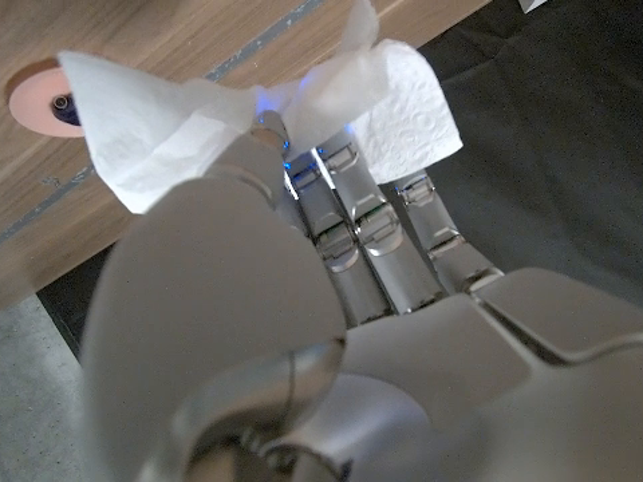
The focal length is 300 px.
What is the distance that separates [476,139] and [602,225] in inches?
9.40

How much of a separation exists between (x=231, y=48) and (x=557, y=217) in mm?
537

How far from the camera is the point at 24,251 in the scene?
0.53 meters

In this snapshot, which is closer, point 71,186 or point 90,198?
point 71,186

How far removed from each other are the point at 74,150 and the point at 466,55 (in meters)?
0.57

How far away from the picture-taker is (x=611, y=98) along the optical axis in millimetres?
446

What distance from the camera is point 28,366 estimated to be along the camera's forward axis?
804mm

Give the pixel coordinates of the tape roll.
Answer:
[47,99]

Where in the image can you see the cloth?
[168,114]

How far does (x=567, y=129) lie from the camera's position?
0.47m

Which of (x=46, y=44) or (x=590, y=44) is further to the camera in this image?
(x=590, y=44)

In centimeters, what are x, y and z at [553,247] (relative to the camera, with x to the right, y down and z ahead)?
(39.7, 1.0, 49.0)

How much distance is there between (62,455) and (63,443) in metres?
0.03

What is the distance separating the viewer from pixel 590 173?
464 millimetres

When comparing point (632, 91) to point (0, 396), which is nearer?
point (632, 91)

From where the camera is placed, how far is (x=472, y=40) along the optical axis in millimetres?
494

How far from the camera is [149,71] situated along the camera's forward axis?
0.955ft

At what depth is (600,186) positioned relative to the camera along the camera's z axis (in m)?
0.46

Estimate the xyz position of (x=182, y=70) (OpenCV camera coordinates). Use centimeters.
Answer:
(-13.8, -15.7, 30.9)
